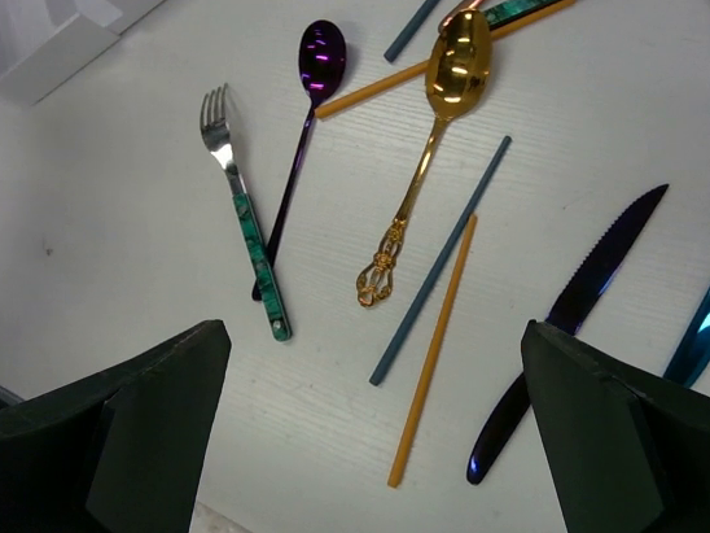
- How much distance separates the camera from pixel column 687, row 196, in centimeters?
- Approximately 28.5 cm.
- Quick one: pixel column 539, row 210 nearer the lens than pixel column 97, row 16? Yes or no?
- Yes.
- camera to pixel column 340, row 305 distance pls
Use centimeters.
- Approximately 36.2 cm.
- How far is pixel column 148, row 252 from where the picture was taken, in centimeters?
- Approximately 43.0 cm.
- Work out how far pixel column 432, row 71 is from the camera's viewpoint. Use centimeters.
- Approximately 32.8 cm.
